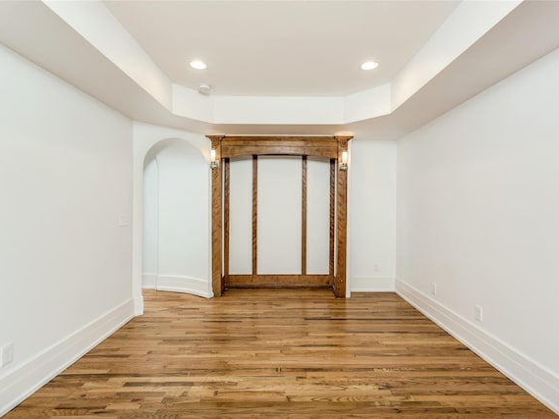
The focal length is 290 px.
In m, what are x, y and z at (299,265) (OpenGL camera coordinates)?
(0.30, -0.86, -4.54)

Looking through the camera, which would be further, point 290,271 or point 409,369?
point 290,271

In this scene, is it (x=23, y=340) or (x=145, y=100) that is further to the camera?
(x=145, y=100)

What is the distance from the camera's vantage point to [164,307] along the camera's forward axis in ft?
12.0

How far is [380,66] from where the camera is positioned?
2779mm

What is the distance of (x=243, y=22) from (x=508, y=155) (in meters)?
2.20

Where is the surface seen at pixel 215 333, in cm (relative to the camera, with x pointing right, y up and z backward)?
(-63, -123, -293)

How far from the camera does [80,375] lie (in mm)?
2203

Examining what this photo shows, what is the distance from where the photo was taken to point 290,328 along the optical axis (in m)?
3.04

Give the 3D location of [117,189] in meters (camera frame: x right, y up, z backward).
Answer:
(-1.67, 0.20, -3.03)

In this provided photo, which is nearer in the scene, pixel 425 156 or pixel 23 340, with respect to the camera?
pixel 23 340

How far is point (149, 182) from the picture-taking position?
4395 millimetres

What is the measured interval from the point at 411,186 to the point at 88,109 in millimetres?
3731

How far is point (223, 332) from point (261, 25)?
272cm

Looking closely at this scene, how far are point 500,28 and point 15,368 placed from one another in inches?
140

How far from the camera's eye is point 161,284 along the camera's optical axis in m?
4.41

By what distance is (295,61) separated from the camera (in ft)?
8.72

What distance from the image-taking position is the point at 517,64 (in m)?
2.02

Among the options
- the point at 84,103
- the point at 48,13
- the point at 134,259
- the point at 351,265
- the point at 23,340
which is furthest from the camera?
the point at 351,265

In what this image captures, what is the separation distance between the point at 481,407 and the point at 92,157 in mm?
3498

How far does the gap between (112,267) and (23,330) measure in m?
1.05

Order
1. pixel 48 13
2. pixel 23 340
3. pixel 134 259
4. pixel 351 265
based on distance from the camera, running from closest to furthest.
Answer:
pixel 48 13, pixel 23 340, pixel 134 259, pixel 351 265

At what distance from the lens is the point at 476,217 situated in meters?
2.60
